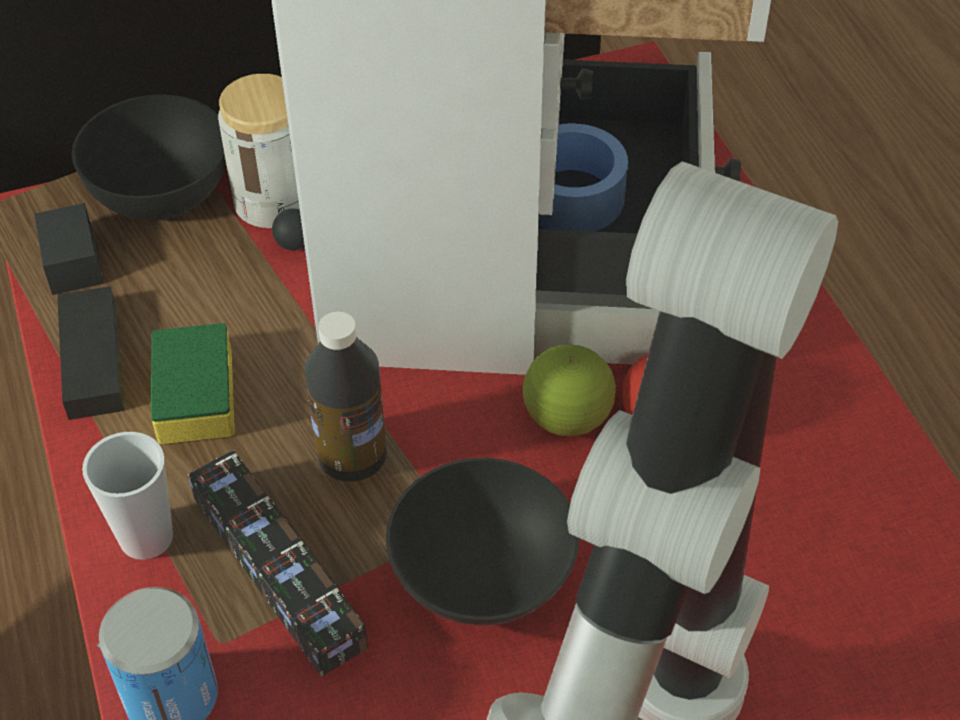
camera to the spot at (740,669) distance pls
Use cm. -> About 118 cm.
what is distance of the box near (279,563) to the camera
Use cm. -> About 124 cm.
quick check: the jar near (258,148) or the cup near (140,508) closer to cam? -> The cup.
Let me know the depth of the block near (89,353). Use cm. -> About 140 cm.
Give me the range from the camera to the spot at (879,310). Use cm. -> About 267 cm.
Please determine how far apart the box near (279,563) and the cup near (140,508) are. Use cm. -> About 12 cm.
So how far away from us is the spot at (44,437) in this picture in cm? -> About 137 cm.
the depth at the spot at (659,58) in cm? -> About 172 cm.
